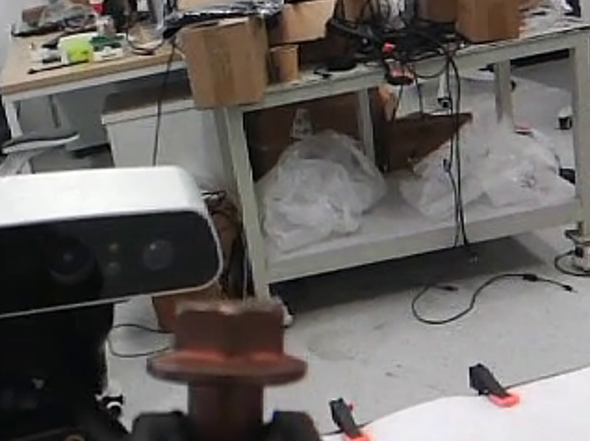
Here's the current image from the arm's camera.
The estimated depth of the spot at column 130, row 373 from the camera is 238 centimeters.
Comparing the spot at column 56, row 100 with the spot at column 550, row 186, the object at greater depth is the spot at column 56, row 100.
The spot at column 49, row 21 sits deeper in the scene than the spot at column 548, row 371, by 144 centimeters.
